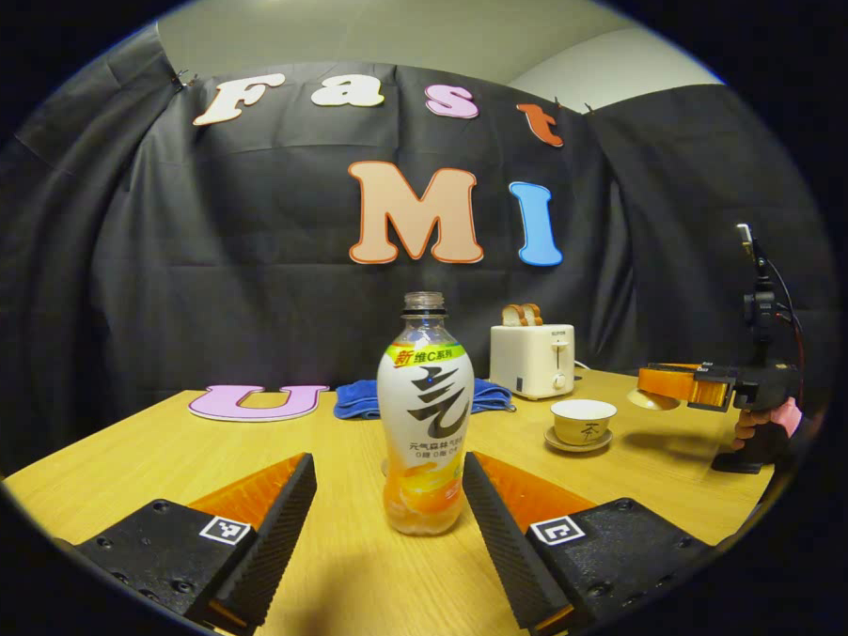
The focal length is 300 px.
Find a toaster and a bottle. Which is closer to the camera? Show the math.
Toaster: pixel (531, 355), depth ≈ 61.3 cm
Bottle: pixel (423, 377), depth ≈ 15.9 cm
Compare the depths: 15.9 < 61.3
Closer to the camera: bottle
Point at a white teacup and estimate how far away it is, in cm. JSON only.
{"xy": [582, 414], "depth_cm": 32.1}
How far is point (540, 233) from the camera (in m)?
0.837
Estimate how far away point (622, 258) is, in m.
0.882
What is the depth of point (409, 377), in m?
0.161
